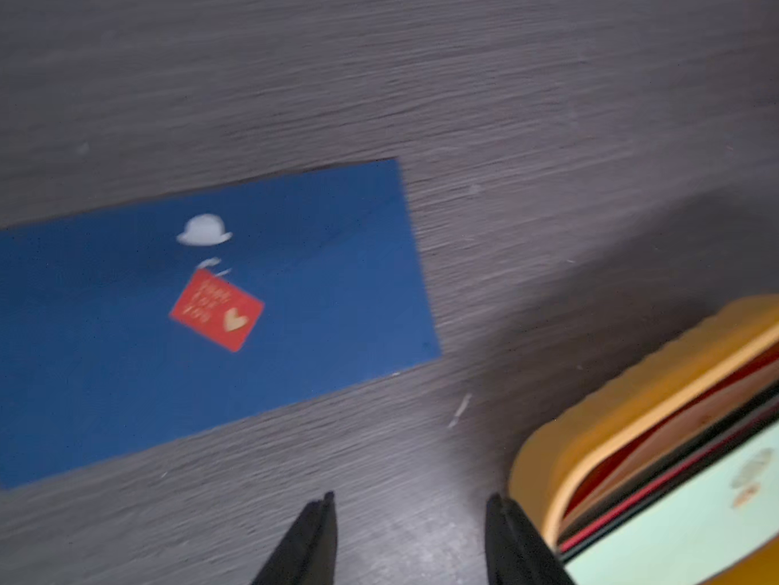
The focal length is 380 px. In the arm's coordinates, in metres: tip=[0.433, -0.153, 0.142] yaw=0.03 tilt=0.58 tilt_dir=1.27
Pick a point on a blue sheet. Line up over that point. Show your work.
Blue sheet: at (98, 380)
Spot straight below the gripper: (355, 424)
Error right in the image ≈ -0.125 m
Error up in the image ≈ 0.025 m
Image right, in the arm's axes = (cos(yaw), sin(yaw)) = (cos(0.03), sin(0.03)) = (1.000, 0.030)
Image up, in the arm's axes = (-sin(yaw), cos(yaw)) = (-0.030, 1.000)
Move = error right × image right + error up × image up = -0.125 × (1.000, 0.030) + 0.025 × (-0.030, 1.000) = (-0.126, 0.021) m
Target = tip + move = (0.433, -0.153) + (-0.126, 0.021) = (0.307, -0.132) m
Length of the move = √((-0.126)² + 0.021²) = 0.128 m
Lined up before the move (within 0.02 m)? 0.128 ≥ 0.02, so no
